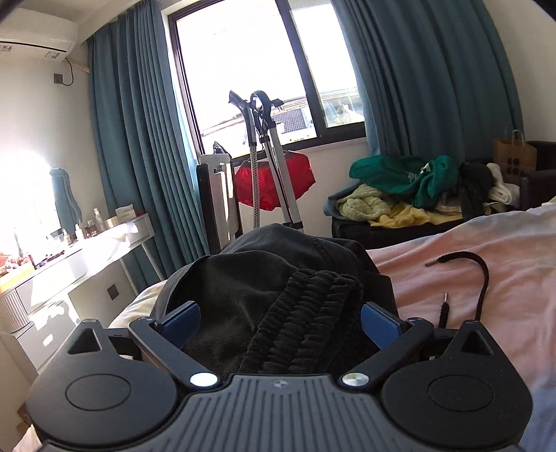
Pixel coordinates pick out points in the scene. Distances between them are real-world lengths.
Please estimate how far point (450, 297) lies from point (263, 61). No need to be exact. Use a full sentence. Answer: From point (450, 297) to point (263, 61) it is 189 centimetres.
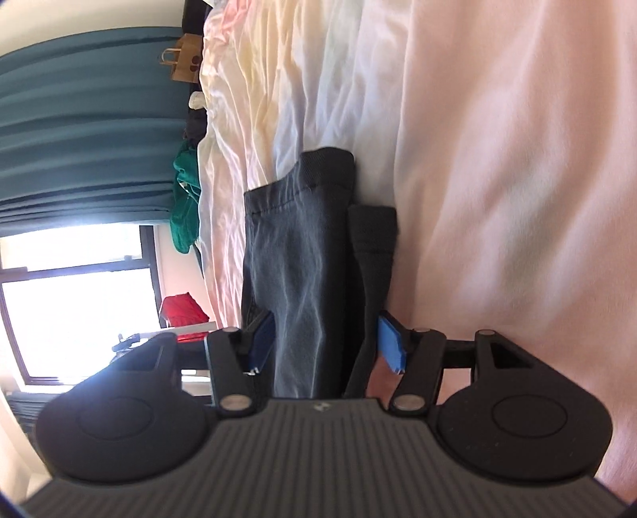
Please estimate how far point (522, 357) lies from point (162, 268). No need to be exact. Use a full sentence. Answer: From point (522, 357) to point (162, 268) it is 203 centimetres.
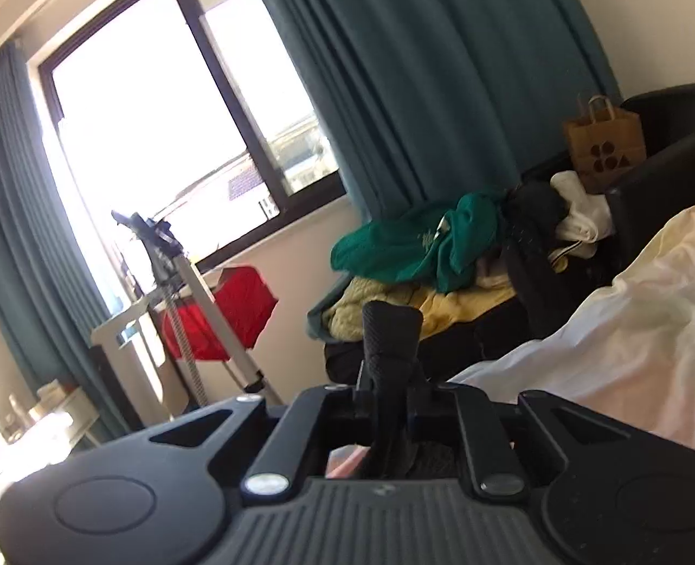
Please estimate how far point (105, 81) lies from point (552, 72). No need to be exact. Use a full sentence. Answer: From point (105, 81) to point (552, 72) it is 215 centimetres.
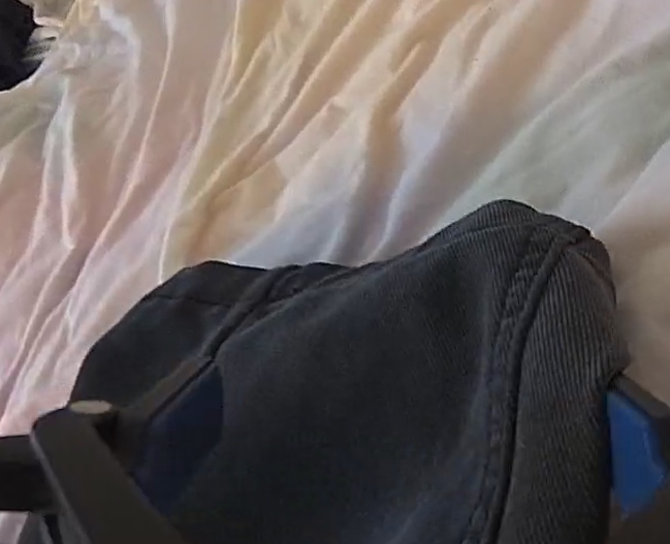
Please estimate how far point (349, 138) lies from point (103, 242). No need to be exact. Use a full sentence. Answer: From point (349, 138) to point (103, 242) it is 18 centimetres.
